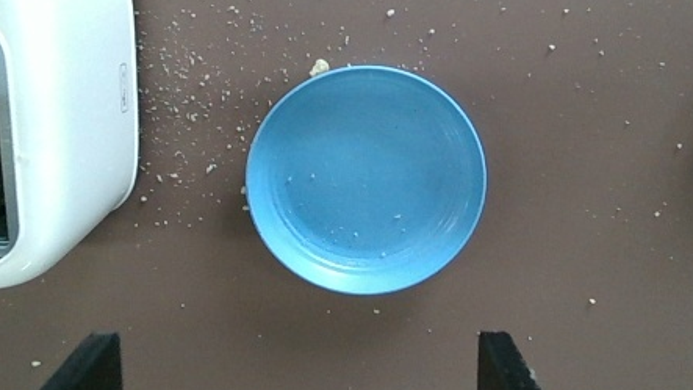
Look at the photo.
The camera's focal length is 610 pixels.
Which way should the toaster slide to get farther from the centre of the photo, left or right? Left.
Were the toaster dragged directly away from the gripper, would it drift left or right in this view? Left.
